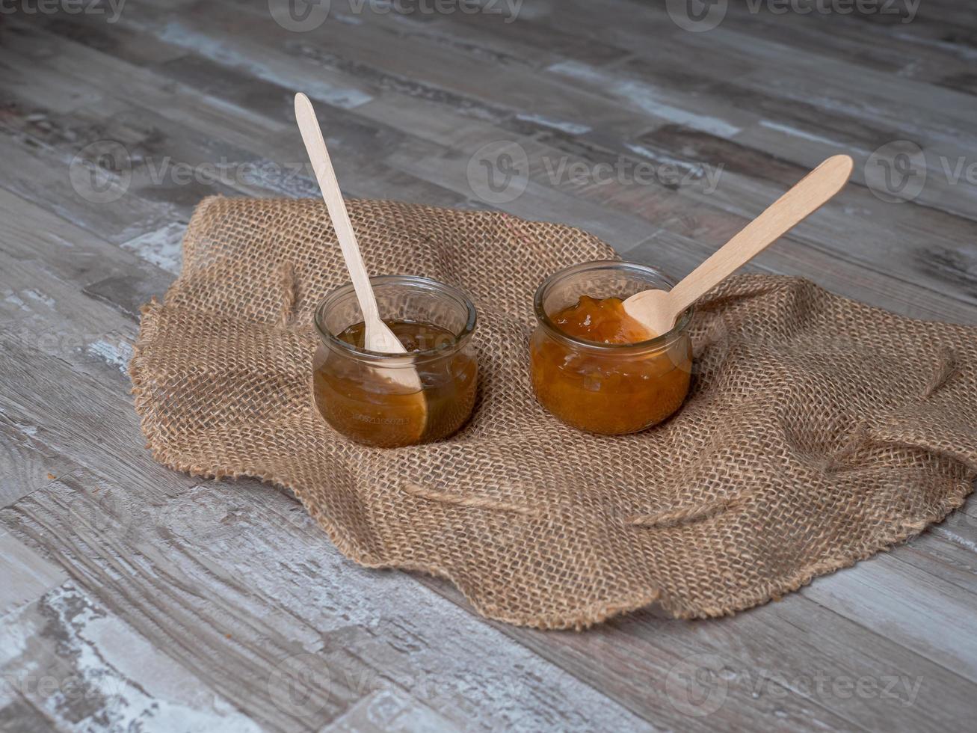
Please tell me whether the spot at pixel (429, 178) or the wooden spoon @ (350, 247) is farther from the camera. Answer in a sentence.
Ranking the spot at pixel (429, 178) and the wooden spoon @ (350, 247) by depth, the farther comes out as the spot at pixel (429, 178).

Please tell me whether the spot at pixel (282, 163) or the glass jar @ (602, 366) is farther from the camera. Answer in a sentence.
Ranking the spot at pixel (282, 163) and the glass jar @ (602, 366) by depth, the farther comes out as the spot at pixel (282, 163).

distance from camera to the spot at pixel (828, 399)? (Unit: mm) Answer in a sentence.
The camera sees the spot at pixel (828, 399) at a depth of 747 millimeters.

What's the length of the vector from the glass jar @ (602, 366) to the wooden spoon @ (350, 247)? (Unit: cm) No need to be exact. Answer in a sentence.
Taking depth into account, the glass jar @ (602, 366) and the wooden spoon @ (350, 247) are 12 centimeters apart.

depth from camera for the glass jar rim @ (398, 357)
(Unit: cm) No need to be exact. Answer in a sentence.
From where the picture was taken, the glass jar rim @ (398, 357) is about 70 centimeters away.

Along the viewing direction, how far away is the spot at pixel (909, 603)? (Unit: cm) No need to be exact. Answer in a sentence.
Looking through the camera, the spot at pixel (909, 603) is about 68 centimeters away.

